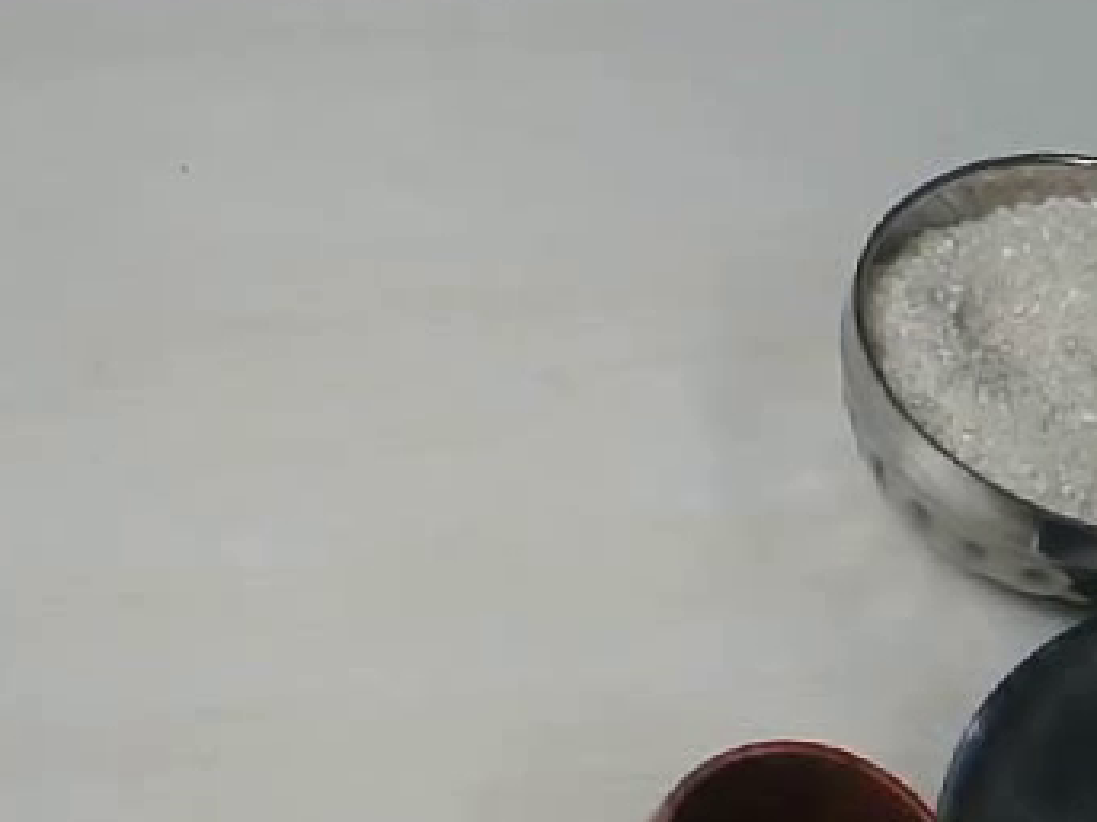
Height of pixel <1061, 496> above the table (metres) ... 0.058
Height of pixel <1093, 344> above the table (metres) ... 0.052
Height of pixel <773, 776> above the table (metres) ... 0.069
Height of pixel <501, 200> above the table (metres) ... 0.000
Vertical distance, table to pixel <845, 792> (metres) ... 0.068
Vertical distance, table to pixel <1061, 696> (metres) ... 0.016
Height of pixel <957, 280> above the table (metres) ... 0.053
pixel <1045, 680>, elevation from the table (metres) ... 0.017
